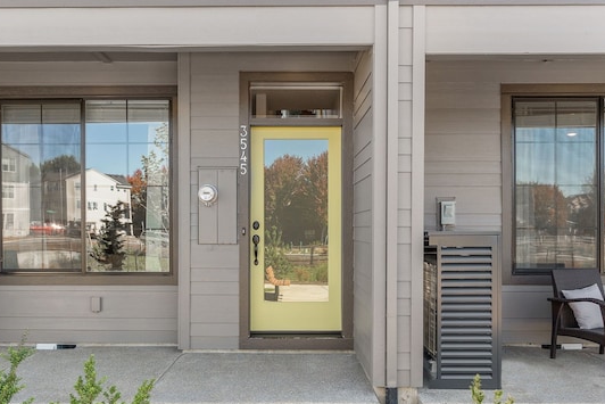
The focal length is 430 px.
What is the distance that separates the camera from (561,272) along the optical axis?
146 inches

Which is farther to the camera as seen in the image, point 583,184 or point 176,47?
point 583,184

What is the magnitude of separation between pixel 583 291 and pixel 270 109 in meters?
3.04

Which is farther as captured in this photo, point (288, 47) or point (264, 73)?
point (264, 73)

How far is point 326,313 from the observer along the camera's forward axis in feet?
12.6

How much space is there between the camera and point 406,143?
2806 mm

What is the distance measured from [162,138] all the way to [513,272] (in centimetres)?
346

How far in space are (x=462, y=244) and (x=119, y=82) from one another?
3.24 m

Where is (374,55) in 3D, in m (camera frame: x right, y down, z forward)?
(0.46, -0.93, 2.79)

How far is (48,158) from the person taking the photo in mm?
4036

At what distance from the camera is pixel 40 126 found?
13.3 feet

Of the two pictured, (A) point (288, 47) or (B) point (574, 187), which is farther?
(B) point (574, 187)

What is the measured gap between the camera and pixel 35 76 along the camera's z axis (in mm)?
3949

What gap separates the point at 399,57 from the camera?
280cm

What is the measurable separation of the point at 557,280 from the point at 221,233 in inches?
113

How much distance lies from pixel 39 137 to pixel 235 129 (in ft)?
6.27

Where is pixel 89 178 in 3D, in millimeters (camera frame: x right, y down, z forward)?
(-1996, -223, 4024)

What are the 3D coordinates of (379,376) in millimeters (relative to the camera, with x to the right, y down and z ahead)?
(495, 1123, 2782)

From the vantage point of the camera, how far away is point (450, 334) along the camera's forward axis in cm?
286

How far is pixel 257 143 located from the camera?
12.6 feet

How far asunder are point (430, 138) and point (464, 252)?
1.41m
